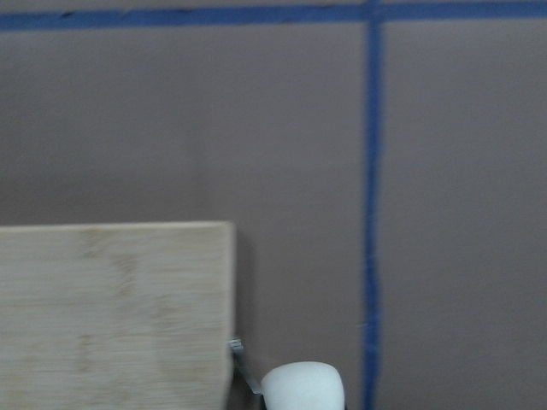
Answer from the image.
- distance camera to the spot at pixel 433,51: 8.8 inches
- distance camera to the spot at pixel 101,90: 8.5 inches
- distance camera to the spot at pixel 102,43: 8.5 inches
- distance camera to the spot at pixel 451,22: 8.8 inches
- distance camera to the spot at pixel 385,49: 8.7 inches
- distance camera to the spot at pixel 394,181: 8.8 inches
